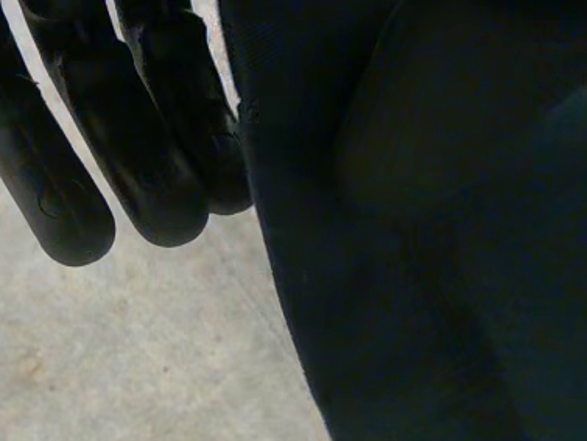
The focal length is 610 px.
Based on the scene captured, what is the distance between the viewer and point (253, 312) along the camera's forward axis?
27.88 inches

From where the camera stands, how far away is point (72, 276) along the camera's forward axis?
0.657 meters

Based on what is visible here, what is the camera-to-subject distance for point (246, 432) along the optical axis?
0.676 metres

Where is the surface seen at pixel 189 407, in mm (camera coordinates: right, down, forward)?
(-116, 208, 663)

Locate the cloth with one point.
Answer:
[514,343]

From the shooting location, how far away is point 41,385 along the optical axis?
62.3 cm

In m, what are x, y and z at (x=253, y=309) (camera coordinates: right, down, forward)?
(-0.048, 0.104, 0.709)

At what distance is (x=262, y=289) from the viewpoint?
0.719 metres

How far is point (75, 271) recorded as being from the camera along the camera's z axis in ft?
2.158

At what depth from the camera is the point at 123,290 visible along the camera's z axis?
67.0cm

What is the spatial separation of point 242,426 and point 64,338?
220 millimetres

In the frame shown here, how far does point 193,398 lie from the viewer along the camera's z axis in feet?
2.188
